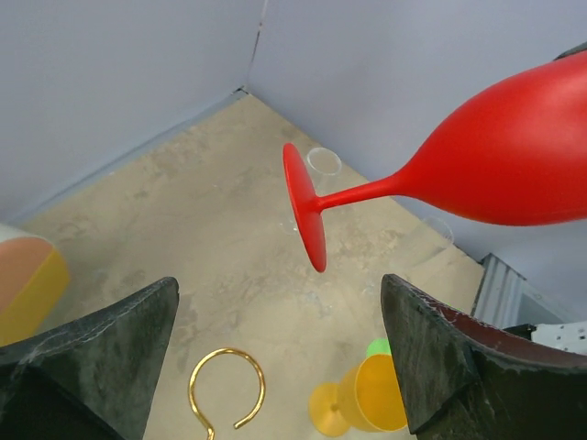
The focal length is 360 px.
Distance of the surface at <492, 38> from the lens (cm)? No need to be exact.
59cm
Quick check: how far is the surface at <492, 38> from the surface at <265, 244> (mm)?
526mm
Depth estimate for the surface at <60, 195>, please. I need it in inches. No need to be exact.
23in
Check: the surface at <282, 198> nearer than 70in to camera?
yep
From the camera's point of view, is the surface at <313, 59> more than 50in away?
nope
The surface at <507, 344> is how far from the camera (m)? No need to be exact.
0.08m
